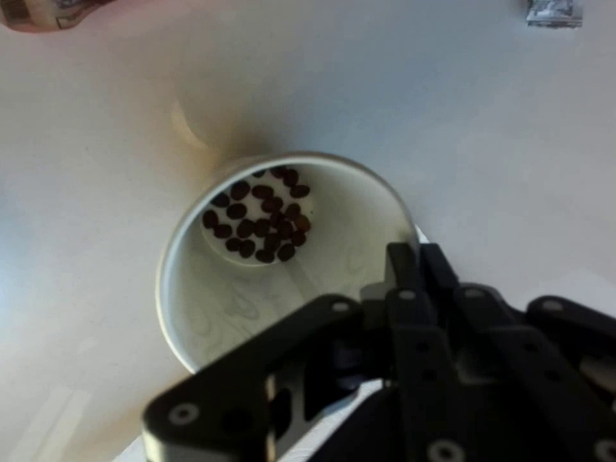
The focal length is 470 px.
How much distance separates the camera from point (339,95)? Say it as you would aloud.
ten inches
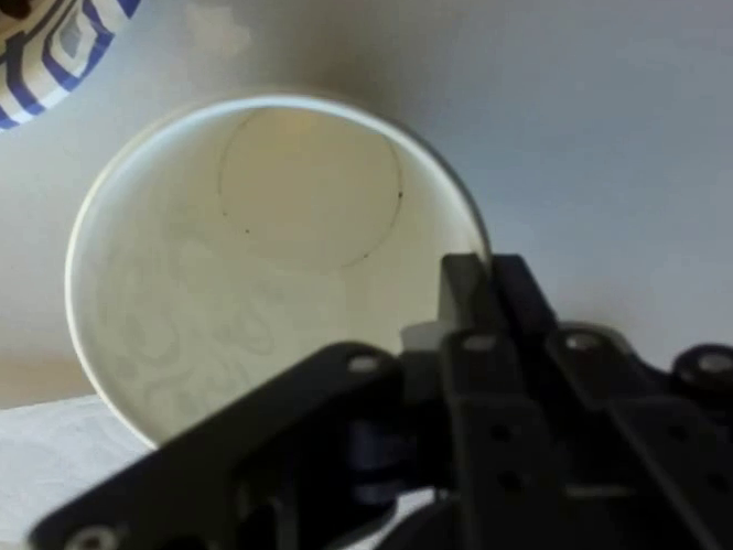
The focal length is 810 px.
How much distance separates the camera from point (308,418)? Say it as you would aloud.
four inches
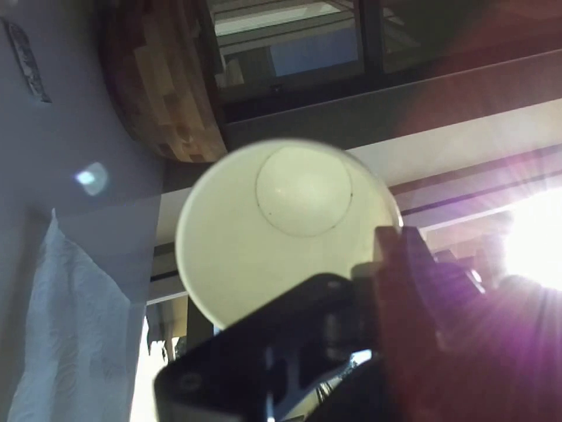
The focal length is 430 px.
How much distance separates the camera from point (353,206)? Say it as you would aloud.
nine inches
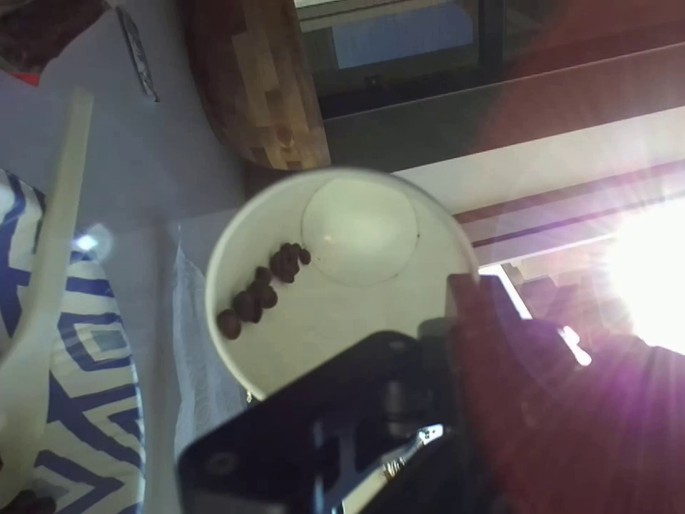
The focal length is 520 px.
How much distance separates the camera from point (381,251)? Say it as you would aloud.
nine inches
